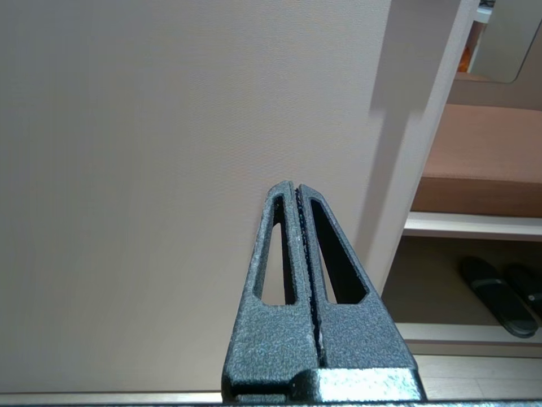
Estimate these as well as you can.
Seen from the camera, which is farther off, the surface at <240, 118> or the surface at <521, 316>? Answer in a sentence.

The surface at <521, 316> is the farther one.

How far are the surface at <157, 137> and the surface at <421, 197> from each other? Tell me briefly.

roughly 530 mm

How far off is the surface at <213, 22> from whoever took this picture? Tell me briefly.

Roughly 419 mm.

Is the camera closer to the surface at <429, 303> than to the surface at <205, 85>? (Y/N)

N

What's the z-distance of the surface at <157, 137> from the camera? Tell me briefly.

Approximately 491 mm.

